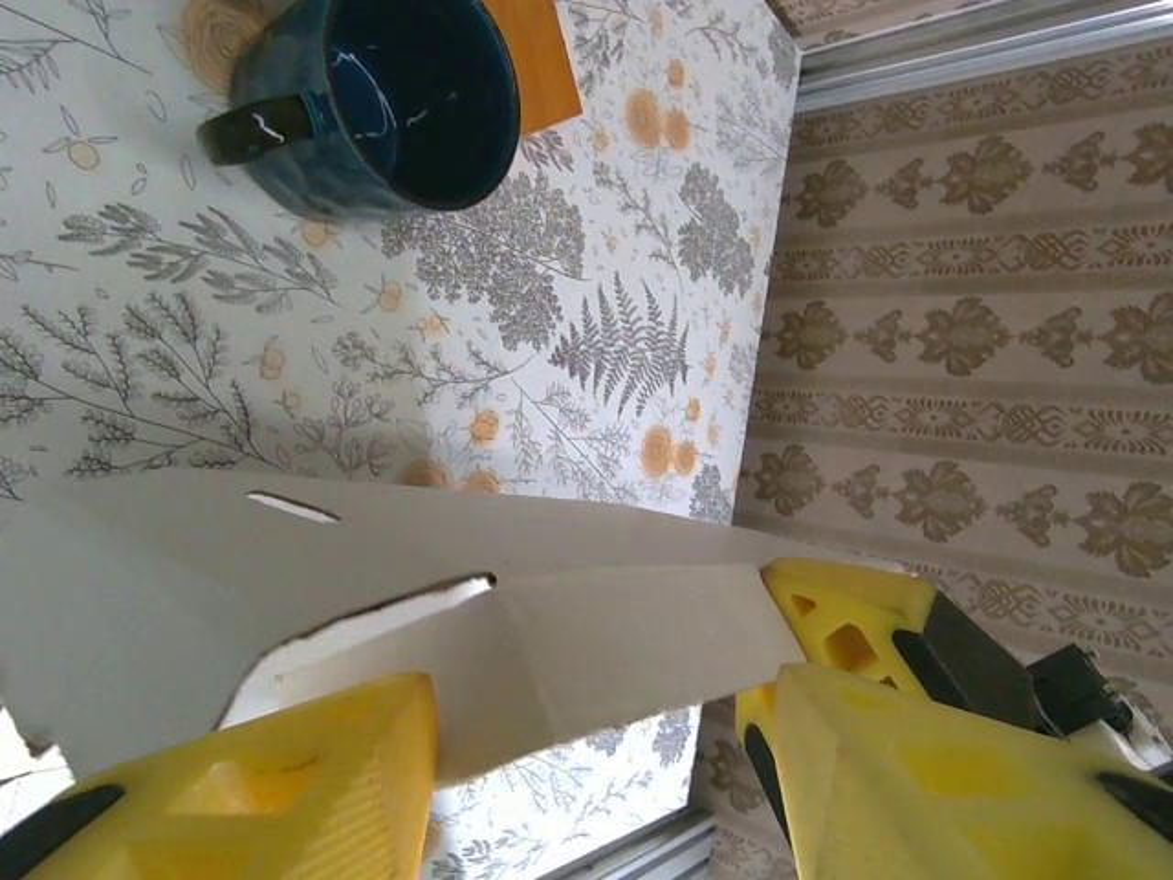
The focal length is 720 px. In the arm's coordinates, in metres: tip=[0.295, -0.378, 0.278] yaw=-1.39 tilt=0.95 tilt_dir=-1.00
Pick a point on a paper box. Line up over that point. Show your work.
Paper box: at (633, 613)
Spot straight below the gripper: (539, 677)
Error right in the image: about 0.027 m
Error up in the image: about 0.000 m
Image right, in the arm's axes = (cos(yaw), sin(yaw)) = (cos(-1.39), sin(-1.39)) = (0.180, -0.984)
Image up, in the arm's axes = (-sin(yaw), cos(yaw)) = (0.984, 0.180)
Move = error right * image right + error up * image up = 0.027 * (0.180, -0.984) + 0.000 * (0.984, 0.180) = (0.005, -0.027) m
Target = tip + move = (0.295, -0.378) + (0.005, -0.027) = (0.300, -0.405) m
Distance to move = sqrt(0.005^2 + (-0.027)^2) = 0.027 m
Lined up before the move (within 0.02 m)? 0.027 >= 0.02, so no
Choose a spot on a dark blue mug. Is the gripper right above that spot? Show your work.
Dark blue mug: at (372, 105)
Spot straight below the gripper: (539, 677)
Error right in the image: about 0.138 m, after correcting for the viewing angle (in raw pixels, the point is left of the landing spot)
Error up in the image: about 0.156 m
Image right, in the arm's axes = (cos(yaw), sin(yaw)) = (cos(-1.39), sin(-1.39)) = (0.180, -0.984)
Image up, in the arm's axes = (-sin(yaw), cos(yaw)) = (0.984, 0.180)
Move = error right * image right + error up * image up = 0.138 * (0.180, -0.984) + 0.156 * (0.984, 0.180) = (0.178, -0.108) m
Target = tip + move = (0.295, -0.378) + (0.178, -0.108) = (0.473, -0.486) m
Distance to move = sqrt(0.178^2 + (-0.108)^2) = 0.208 m
Lined up (within 0.02 m)? 0.208 >= 0.02, so no
